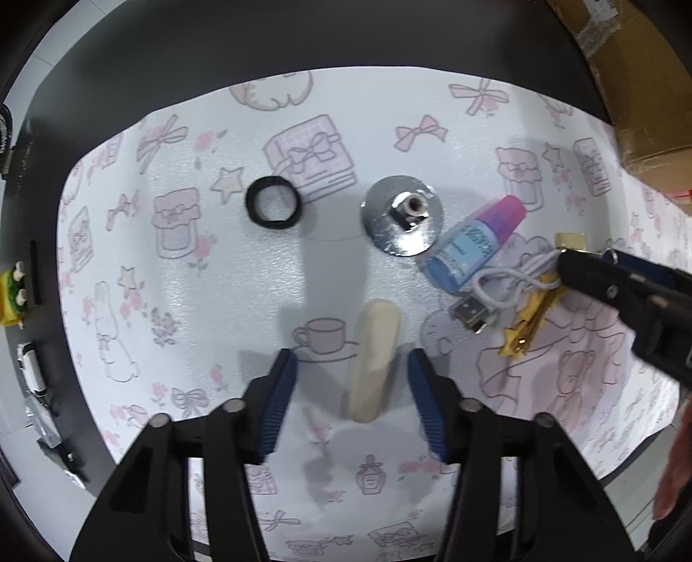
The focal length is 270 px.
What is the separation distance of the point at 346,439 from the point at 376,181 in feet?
0.423

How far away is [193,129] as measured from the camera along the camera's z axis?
0.106m

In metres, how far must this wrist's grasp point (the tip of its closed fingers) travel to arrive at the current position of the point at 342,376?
0.014

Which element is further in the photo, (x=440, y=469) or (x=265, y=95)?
(x=440, y=469)

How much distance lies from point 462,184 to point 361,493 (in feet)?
0.608

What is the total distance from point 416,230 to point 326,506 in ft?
0.583

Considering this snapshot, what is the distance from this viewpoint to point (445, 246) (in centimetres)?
10.7

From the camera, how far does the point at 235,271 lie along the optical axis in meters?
0.115

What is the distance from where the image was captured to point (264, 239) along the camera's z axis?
0.372 ft

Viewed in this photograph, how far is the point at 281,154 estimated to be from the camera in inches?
4.31

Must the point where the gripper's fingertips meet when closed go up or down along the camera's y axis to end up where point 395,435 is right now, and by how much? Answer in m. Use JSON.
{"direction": "down", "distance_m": 0.046}

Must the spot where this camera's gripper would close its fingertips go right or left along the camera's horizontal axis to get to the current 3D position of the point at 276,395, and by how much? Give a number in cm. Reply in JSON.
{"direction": "left", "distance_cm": 2.6}

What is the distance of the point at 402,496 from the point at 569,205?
20.9 cm

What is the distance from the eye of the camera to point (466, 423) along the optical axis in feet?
0.219

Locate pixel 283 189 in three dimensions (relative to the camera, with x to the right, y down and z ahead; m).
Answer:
(-0.030, -0.043, 0.111)

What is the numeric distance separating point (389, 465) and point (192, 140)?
211mm

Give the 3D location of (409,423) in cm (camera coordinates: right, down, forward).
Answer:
(3.1, 7.2, 12.3)

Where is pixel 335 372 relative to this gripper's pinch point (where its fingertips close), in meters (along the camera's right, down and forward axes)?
(-0.007, 0.006, -0.010)

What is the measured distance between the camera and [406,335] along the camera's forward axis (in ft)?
0.389

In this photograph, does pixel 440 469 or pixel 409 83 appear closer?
pixel 409 83

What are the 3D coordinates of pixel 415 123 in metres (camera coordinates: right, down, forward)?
(0.032, -0.078, 0.108)

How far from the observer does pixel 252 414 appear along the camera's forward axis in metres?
0.073

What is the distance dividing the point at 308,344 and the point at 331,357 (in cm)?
1.2

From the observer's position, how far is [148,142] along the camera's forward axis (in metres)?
0.105
